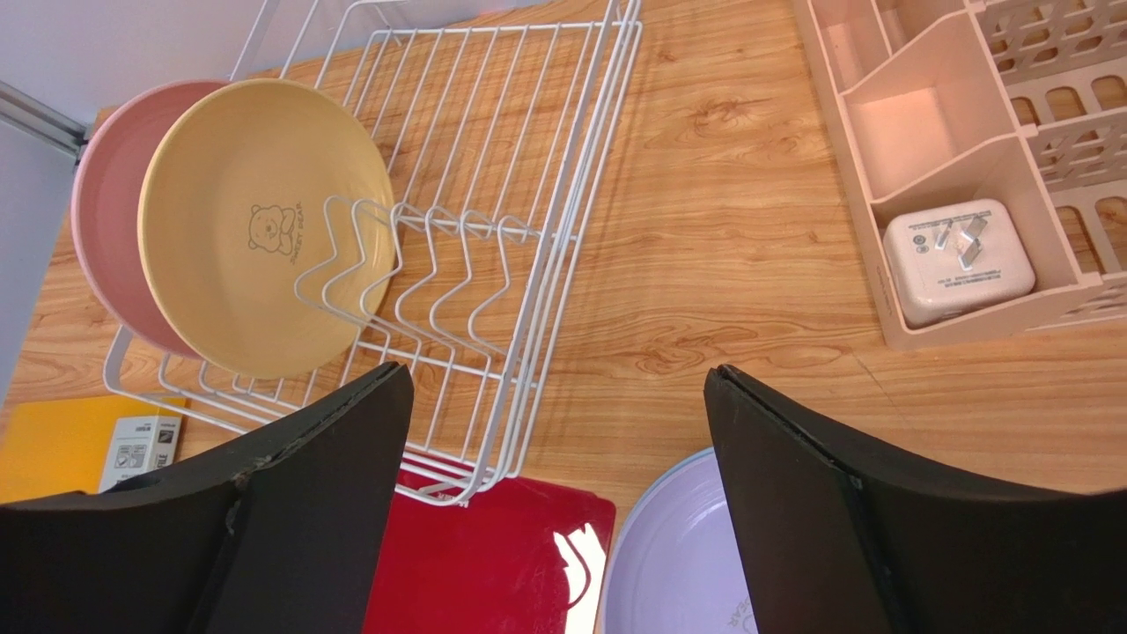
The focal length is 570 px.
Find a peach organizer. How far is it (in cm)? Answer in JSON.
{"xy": [972, 93], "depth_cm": 31.6}
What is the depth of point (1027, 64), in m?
0.349
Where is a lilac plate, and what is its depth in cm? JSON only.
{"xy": [674, 591], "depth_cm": 33.4}
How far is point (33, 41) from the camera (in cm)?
59.9
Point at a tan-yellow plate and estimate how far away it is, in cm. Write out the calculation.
Location: (268, 151)
Edge pixels: (219, 365), (298, 84)
Apparent size = √((298 - 219)² + (365 - 84)²) = 292 px
Real size ≈ 18.7 cm
Depth = focal length × real size / apparent size = 570 × 18.7 / 292 = 36.5 cm
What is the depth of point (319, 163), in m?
0.410
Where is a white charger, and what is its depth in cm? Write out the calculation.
Location: (953, 245)
Edge pixels: (941, 207), (973, 309)
Apparent size = √((973 - 941)² + (309 - 207)²) = 107 px
Real size ≈ 5.8 cm
Depth = focal length × real size / apparent size = 570 × 5.8 / 107 = 30.9 cm
